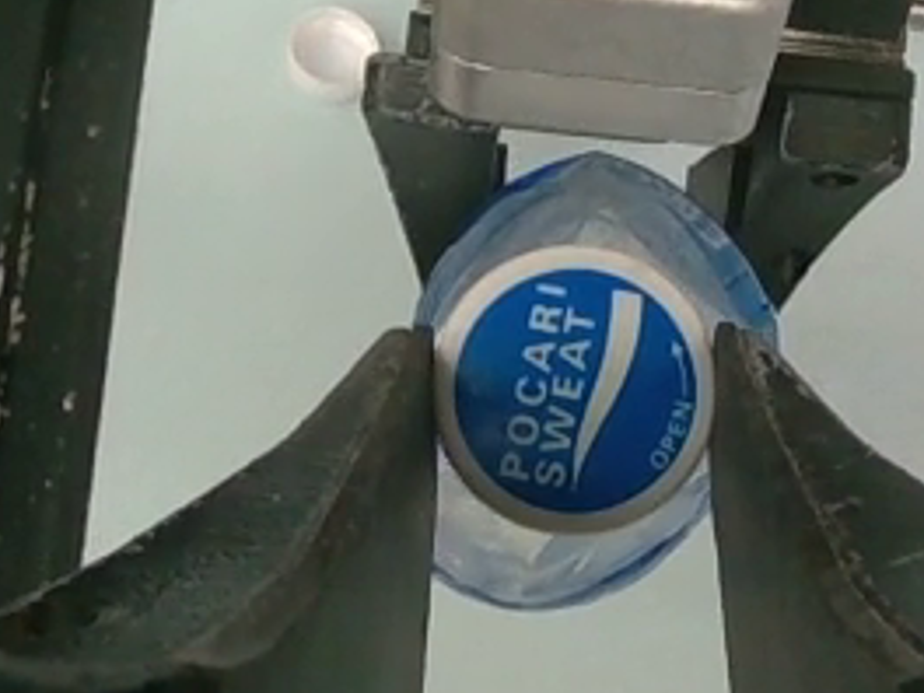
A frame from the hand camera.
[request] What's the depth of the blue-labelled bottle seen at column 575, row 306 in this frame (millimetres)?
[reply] ~134mm.
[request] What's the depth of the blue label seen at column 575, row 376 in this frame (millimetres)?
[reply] ~134mm.
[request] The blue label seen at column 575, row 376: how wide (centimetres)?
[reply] ~2.4cm.
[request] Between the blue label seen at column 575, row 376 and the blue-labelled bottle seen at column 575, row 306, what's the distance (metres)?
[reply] ~0.007m.
